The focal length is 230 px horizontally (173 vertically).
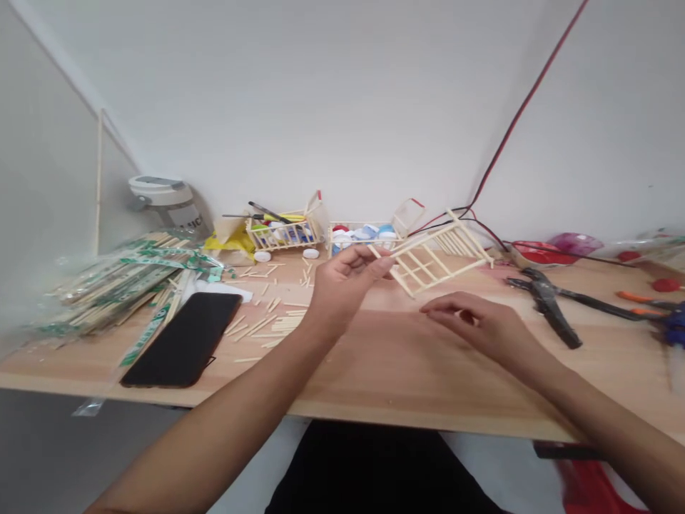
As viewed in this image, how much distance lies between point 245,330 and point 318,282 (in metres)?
0.178

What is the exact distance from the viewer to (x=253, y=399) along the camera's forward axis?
0.202 metres

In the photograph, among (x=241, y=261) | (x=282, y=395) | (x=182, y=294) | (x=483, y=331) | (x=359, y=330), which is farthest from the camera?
(x=241, y=261)

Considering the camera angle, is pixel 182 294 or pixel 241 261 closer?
pixel 182 294

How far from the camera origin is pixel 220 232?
424mm

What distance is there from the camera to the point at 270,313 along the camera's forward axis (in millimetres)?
354

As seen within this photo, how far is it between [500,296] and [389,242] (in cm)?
23.0

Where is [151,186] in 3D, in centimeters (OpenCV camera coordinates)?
(-31.5, -15.4, 38.4)

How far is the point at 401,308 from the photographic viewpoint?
342mm

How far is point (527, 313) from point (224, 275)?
0.521 metres

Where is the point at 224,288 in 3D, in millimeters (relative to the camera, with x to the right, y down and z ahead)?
(-201, 71, 394)

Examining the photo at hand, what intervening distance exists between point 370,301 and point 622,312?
39.8cm

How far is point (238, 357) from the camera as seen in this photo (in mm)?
294

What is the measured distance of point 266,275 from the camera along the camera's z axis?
429mm

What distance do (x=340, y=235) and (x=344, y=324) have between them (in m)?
0.235

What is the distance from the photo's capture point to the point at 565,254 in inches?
17.05

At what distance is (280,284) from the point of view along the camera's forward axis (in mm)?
407

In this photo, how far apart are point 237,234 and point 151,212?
6.58 inches

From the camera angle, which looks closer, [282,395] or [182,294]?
[282,395]

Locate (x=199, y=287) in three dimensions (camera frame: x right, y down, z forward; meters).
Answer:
(-0.242, 0.069, 0.392)

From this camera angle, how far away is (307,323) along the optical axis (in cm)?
22.2

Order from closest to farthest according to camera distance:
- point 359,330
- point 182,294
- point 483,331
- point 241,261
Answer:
point 483,331
point 359,330
point 182,294
point 241,261
